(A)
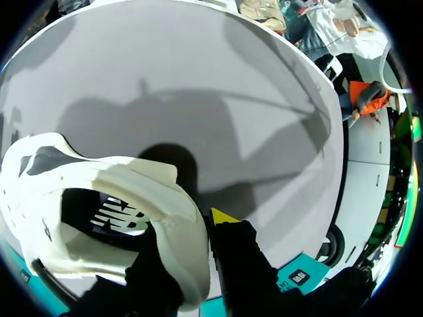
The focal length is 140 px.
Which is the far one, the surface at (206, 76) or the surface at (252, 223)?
the surface at (252, 223)
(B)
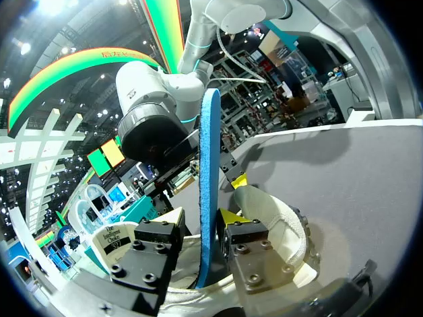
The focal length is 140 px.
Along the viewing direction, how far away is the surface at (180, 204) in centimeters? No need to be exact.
roughly 65 centimeters
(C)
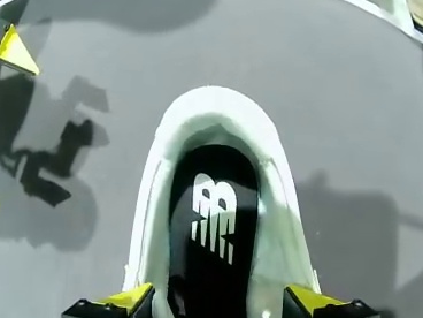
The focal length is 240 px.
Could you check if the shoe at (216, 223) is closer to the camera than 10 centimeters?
no
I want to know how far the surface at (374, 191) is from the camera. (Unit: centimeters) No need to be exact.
roughly 19 centimeters
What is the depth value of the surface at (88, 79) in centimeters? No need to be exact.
roughly 24 centimeters
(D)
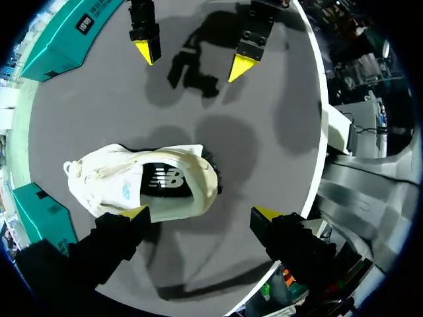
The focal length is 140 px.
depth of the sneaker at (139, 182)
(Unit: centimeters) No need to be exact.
roughly 15 centimeters
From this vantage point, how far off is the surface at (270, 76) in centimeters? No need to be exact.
roughly 23 centimeters
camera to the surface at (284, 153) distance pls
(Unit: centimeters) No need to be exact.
roughly 25 centimeters
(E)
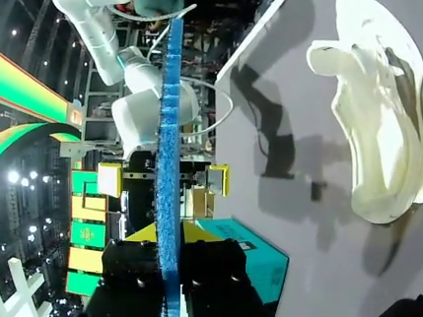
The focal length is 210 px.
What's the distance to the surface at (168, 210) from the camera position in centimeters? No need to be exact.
roughly 7 centimeters
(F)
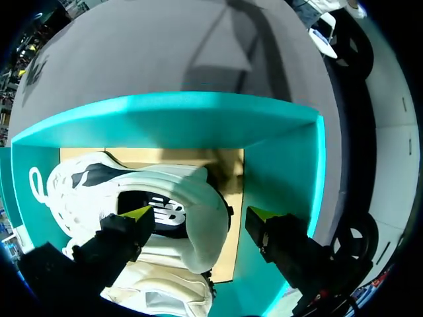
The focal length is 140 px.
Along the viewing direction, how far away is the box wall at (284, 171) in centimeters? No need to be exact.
roughly 10 centimeters
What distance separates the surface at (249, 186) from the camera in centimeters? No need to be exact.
roughly 17 centimeters
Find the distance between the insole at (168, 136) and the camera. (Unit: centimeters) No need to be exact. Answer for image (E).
roughly 8 centimeters
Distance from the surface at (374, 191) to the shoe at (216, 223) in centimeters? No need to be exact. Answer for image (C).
roughly 16 centimeters
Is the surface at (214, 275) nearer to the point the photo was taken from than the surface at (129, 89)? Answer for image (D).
no
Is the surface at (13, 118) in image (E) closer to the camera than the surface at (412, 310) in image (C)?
no
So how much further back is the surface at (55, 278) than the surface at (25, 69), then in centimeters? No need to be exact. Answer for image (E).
roughly 126 centimeters
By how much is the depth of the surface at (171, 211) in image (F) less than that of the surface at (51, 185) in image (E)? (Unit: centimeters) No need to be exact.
507 centimeters
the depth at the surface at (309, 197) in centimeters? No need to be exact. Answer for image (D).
roughly 27 centimeters
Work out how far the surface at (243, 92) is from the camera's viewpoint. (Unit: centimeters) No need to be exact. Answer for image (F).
roughly 20 centimeters
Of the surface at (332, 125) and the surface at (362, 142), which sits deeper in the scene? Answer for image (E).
the surface at (332, 125)
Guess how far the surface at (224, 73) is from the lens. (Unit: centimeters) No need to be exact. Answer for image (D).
roughly 22 centimeters
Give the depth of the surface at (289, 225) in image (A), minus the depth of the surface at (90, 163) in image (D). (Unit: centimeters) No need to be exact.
8 centimeters
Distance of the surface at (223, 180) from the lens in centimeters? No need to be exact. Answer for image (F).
roughly 19 centimeters
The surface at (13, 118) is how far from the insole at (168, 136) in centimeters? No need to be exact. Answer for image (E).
roughly 628 centimeters
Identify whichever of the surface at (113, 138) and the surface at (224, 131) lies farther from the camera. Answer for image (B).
the surface at (113, 138)
